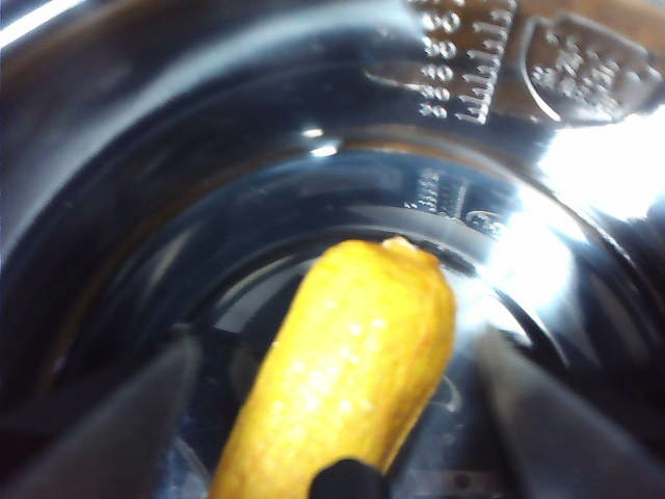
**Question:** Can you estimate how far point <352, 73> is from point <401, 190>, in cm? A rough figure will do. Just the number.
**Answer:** 5

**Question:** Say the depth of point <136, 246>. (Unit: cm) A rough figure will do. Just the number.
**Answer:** 14

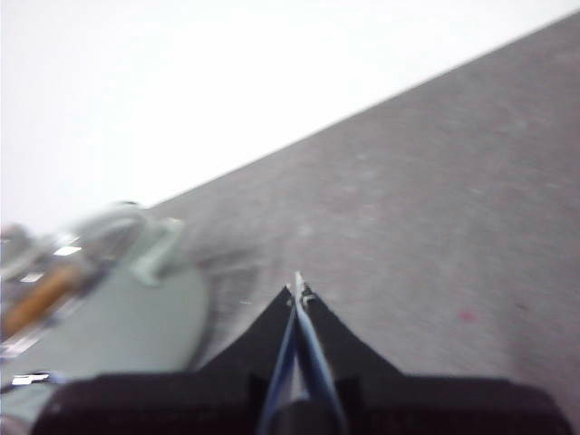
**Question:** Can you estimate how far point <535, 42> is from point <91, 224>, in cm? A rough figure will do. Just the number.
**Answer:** 67

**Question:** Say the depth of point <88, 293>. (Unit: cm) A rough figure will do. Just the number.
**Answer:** 33

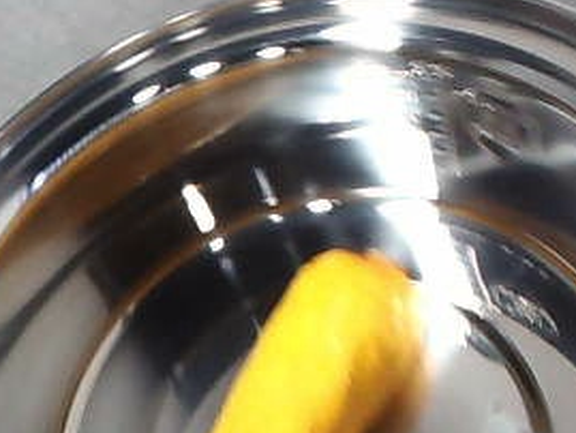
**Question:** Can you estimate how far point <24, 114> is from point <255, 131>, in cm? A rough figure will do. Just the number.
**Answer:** 8

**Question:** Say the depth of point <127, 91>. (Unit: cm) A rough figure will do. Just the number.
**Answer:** 31

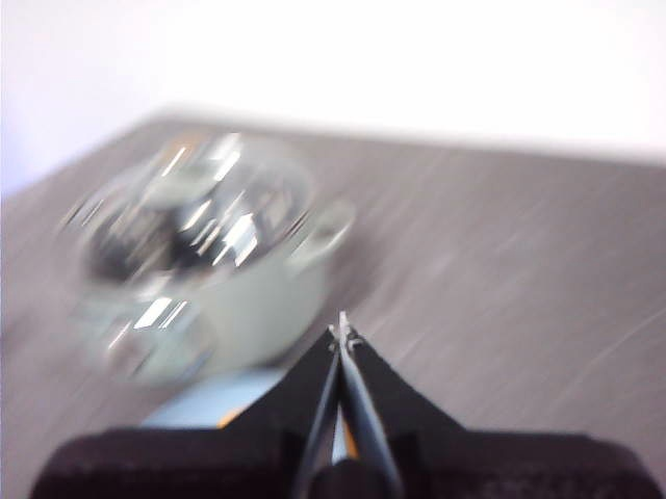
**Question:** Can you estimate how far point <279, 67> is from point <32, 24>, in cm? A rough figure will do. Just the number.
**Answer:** 60

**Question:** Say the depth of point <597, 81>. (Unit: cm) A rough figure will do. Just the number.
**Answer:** 67

